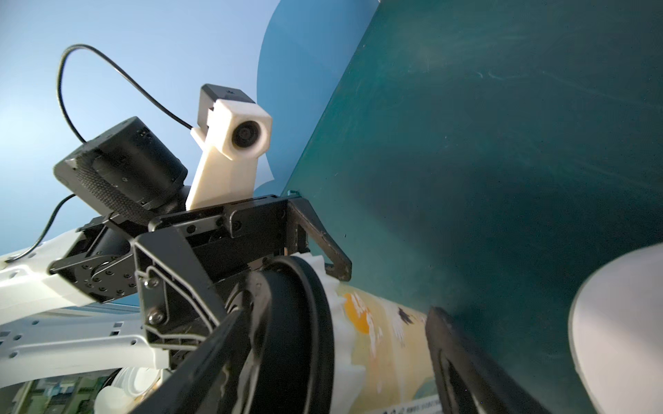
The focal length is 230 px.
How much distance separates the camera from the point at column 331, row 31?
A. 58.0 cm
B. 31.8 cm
A
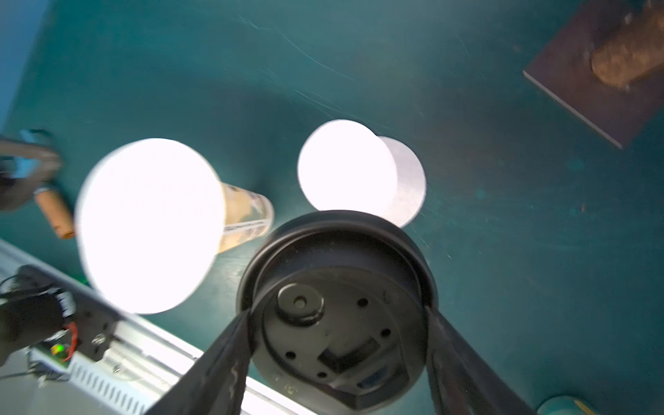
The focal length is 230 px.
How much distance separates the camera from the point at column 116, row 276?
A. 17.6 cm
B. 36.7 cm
A
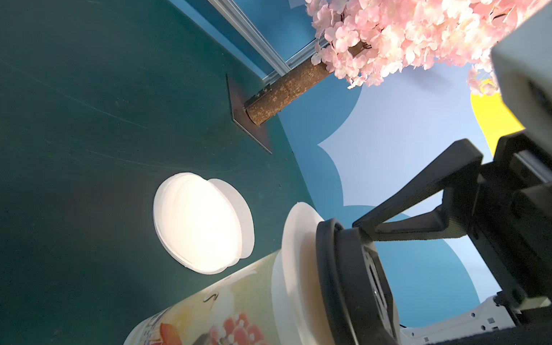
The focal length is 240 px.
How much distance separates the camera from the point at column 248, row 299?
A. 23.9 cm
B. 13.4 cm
B
